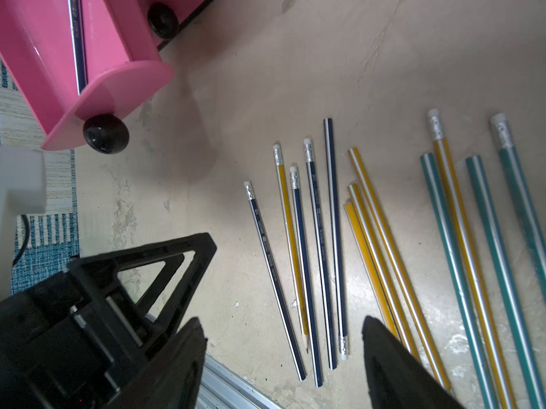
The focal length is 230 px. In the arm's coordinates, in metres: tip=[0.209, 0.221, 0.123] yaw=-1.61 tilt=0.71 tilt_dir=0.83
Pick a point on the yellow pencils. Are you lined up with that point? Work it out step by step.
Yellow pencils: pixel (374, 241)
Going straight down, the gripper lands at: (358, 266)
Error right in the image ≈ 0.012 m
Error up in the image ≈ 0.021 m
Image right, in the arm's axes = (cos(yaw), sin(yaw)) = (cos(-1.61), sin(-1.61)) = (-0.039, -0.999)
Image up, in the arm's axes = (-sin(yaw), cos(yaw)) = (0.999, -0.039)
Move = error right × image right + error up × image up = 0.012 × (-0.039, -0.999) + 0.021 × (0.999, -0.039) = (0.021, -0.013) m
Target = tip + move = (0.209, 0.221) + (0.021, -0.013) = (0.230, 0.208) m
Distance to move = √(0.021² + (-0.013)²) = 0.025 m
Lined up (within 0.02 m)? 0.025 ≥ 0.02, so no
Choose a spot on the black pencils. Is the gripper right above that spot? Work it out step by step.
Black pencils: pixel (320, 248)
Going straight down, the gripper lands at: (358, 266)
Error right in the image ≈ -0.030 m
Error up in the image ≈ 0.011 m
Image right, in the arm's axes = (cos(yaw), sin(yaw)) = (cos(-1.61), sin(-1.61)) = (-0.039, -0.999)
Image up, in the arm's axes = (-sin(yaw), cos(yaw)) = (0.999, -0.039)
Move = error right × image right + error up × image up = -0.030 × (-0.039, -0.999) + 0.011 × (0.999, -0.039) = (0.012, 0.030) m
Target = tip + move = (0.209, 0.221) + (0.012, 0.030) = (0.221, 0.251) m
Distance to move = √(0.012² + 0.030²) = 0.032 m
Lined up (within 0.02 m)? 0.032 ≥ 0.02, so no
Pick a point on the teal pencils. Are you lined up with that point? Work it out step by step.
Teal pencils: pixel (494, 247)
Going straight down, the gripper lands at: (358, 266)
Error right in the image ≈ 0.081 m
Error up in the image ≈ 0.026 m
Image right, in the arm's axes = (cos(yaw), sin(yaw)) = (cos(-1.61), sin(-1.61)) = (-0.039, -0.999)
Image up, in the arm's axes = (-sin(yaw), cos(yaw)) = (0.999, -0.039)
Move = error right × image right + error up × image up = 0.081 × (-0.039, -0.999) + 0.026 × (0.999, -0.039) = (0.023, -0.082) m
Target = tip + move = (0.209, 0.221) + (0.023, -0.082) = (0.232, 0.139) m
Distance to move = √(0.023² + (-0.082)²) = 0.085 m
Lined up (within 0.02 m)? 0.085 ≥ 0.02, so no
